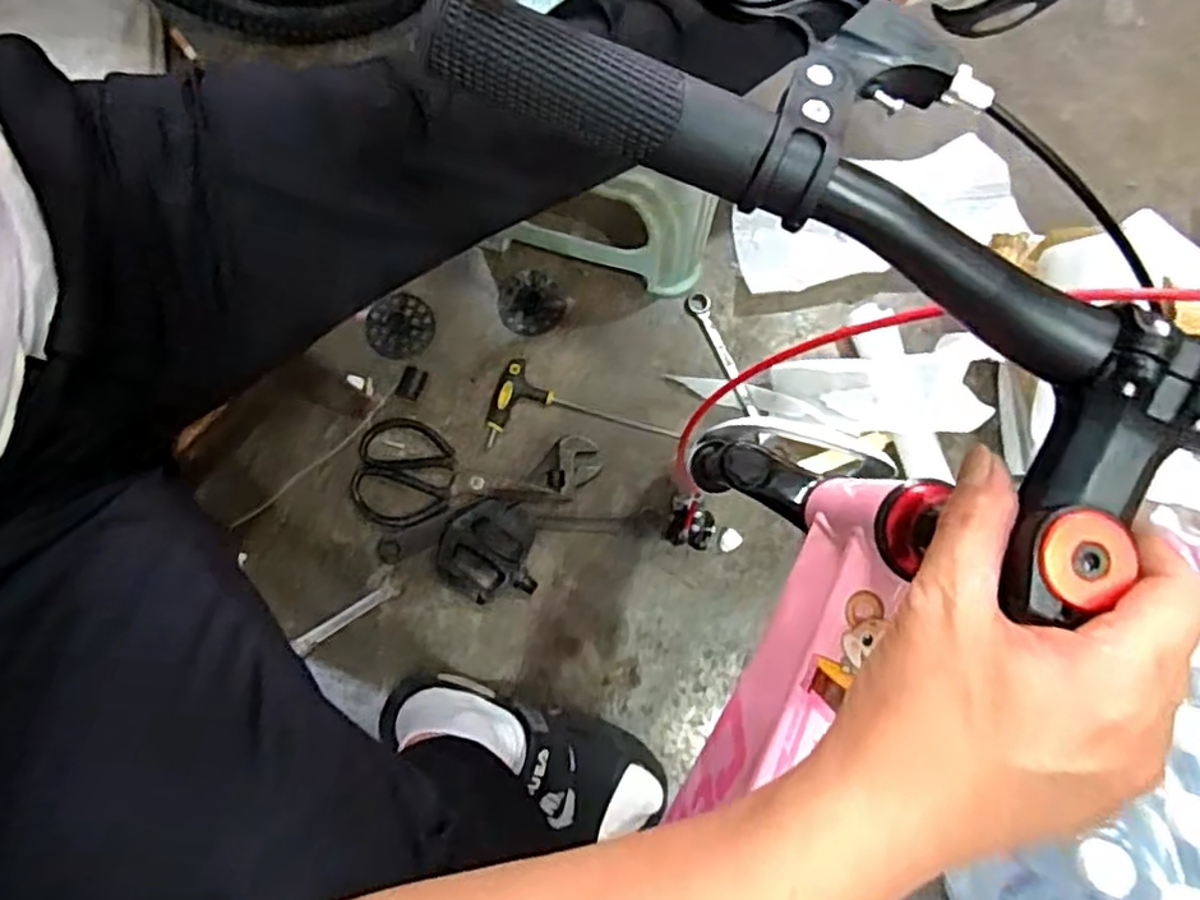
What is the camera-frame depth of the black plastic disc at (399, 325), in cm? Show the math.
Opposite edges: (363, 325), (436, 325)
True size across the view ≈ 8.2 cm
Apparent size = 436 - 363 = 73 px
Focal length ≈ 770 px
Distance from the camera = focal length × true size / apparent size = 770 × 8.2 / 73 = 86.5 cm
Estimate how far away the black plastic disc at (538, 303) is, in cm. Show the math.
Opposite edges: (497, 303), (569, 303)
True size across the view ≈ 8.2 cm
Apparent size = 569 - 497 = 72 px
Distance from the camera = focal length × true size / apparent size = 770 × 8.2 / 72 = 87.7 cm
